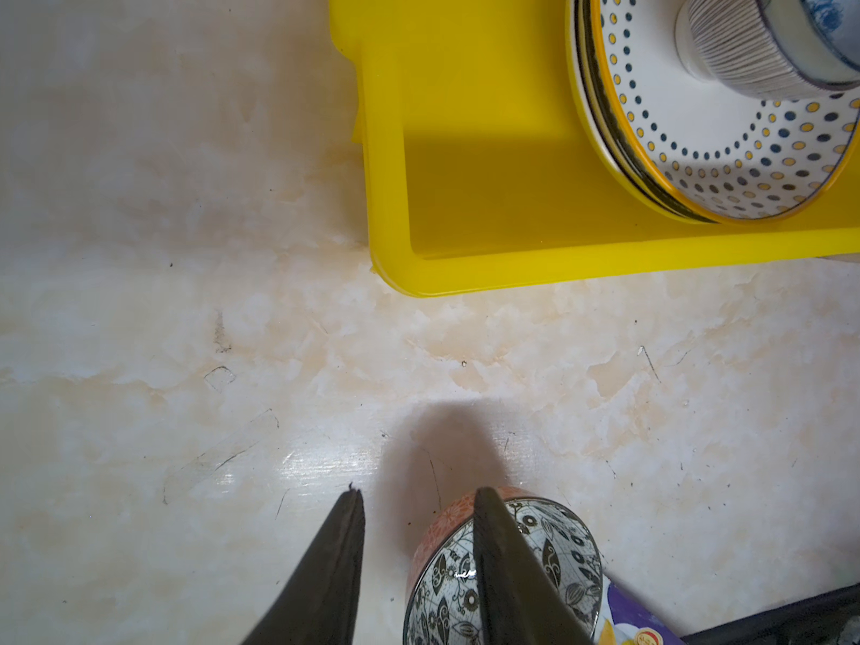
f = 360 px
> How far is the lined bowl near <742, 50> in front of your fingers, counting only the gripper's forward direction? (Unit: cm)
~13.9 centimetres.
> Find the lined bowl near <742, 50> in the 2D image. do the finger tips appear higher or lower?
Lower.
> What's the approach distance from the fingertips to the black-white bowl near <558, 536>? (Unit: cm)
~7.8 centimetres.
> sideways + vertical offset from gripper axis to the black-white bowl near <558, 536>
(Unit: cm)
Right by 9.0 centimetres and down by 12.9 centimetres.
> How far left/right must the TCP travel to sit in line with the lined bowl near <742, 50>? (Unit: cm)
Right by 15.6 centimetres.
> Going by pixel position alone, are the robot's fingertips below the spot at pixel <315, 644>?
No.
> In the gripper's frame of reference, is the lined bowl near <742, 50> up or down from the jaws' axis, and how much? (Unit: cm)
Up by 11.3 centimetres.
